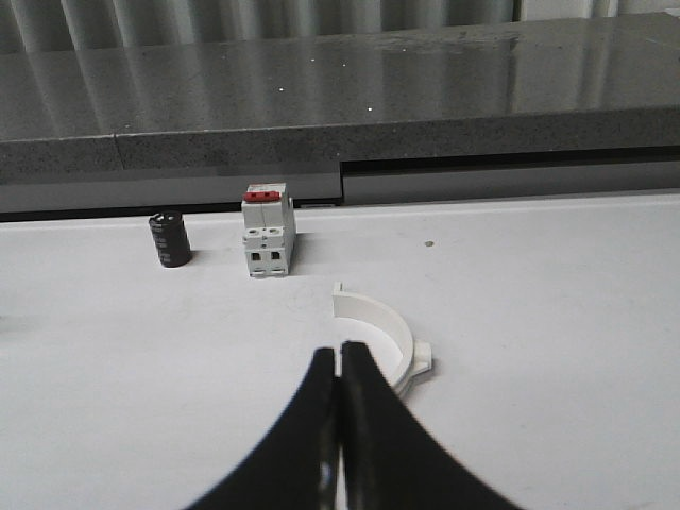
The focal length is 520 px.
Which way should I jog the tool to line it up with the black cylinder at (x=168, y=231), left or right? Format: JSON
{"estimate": "left"}
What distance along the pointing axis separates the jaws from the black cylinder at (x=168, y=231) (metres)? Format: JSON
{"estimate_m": 0.344}
